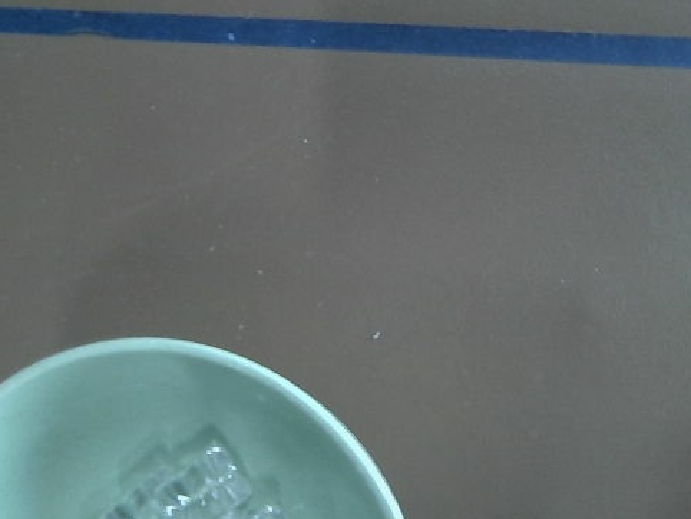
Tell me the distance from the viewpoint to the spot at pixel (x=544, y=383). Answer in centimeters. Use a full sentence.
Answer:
From the lens, the spot at pixel (x=544, y=383) is about 22.6 cm away.
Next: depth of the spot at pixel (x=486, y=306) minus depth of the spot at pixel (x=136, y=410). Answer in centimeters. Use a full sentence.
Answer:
Behind the spot at pixel (x=136, y=410), at a greater camera distance, sits the spot at pixel (x=486, y=306), by 3.7 cm.
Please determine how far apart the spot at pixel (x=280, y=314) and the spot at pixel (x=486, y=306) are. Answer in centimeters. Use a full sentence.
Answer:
The spot at pixel (x=486, y=306) lies at a distance from the spot at pixel (x=280, y=314) of about 7.3 cm.
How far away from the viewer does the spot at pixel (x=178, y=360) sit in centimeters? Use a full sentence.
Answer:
The distance between the lens and the spot at pixel (x=178, y=360) is 19.0 cm.
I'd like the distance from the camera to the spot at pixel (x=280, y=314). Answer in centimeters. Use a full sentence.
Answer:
The distance from the camera to the spot at pixel (x=280, y=314) is 23.9 cm.
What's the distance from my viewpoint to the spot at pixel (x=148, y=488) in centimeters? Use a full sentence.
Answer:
Relative to the camera, the spot at pixel (x=148, y=488) sits at a depth of 19.4 cm.
